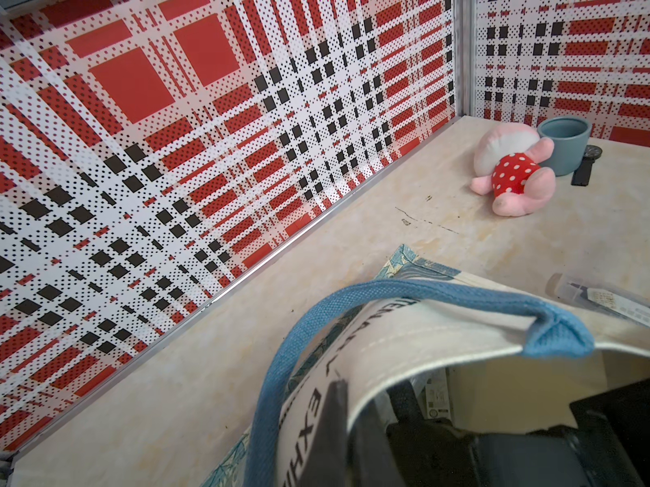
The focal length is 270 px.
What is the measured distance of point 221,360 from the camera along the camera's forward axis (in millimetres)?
476

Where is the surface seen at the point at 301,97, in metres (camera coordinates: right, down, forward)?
(-0.043, -0.267, 0.536)

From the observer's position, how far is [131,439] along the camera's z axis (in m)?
0.442

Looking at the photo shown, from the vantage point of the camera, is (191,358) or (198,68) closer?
(198,68)

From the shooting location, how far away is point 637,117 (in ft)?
1.557

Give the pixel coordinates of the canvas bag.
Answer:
(425,337)

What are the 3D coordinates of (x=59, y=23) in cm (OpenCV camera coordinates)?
(-31.0, -24.3, 34.6)

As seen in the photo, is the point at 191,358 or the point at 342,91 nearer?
the point at 191,358

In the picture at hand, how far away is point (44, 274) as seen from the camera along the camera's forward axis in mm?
452

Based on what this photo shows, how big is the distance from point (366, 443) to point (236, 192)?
540 millimetres

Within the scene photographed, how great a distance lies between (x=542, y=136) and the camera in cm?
44.1

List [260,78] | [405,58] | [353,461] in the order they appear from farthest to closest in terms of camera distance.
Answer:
1. [405,58]
2. [260,78]
3. [353,461]

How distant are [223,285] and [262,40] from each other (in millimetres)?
457

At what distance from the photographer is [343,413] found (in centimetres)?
7.8

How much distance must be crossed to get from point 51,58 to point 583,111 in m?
0.902

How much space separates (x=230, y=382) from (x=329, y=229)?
325mm

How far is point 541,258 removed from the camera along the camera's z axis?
38.1cm

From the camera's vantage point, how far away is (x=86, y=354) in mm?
539
